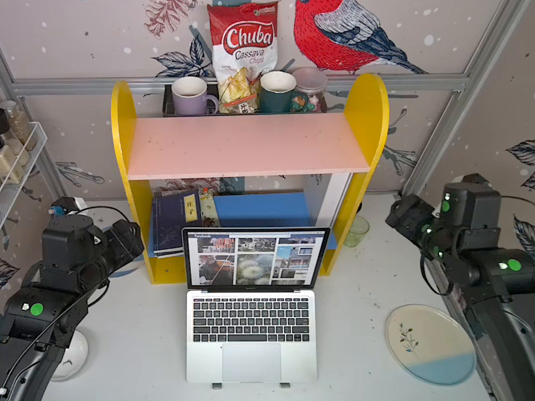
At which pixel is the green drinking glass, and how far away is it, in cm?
(352, 239), 108.2 cm
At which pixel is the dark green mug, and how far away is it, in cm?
(278, 86), 85.9 cm
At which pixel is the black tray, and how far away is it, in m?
(220, 113), 0.886 m
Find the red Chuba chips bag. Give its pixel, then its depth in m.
(243, 35), 0.793 m
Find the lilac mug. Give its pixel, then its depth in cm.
(190, 97), 82.4 cm
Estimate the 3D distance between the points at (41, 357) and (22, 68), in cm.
81.0
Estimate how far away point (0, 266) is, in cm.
93.9
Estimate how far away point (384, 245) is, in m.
1.109
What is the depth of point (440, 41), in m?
0.893
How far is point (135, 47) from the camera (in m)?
0.912
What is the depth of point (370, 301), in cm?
98.4
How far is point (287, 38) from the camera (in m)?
0.900
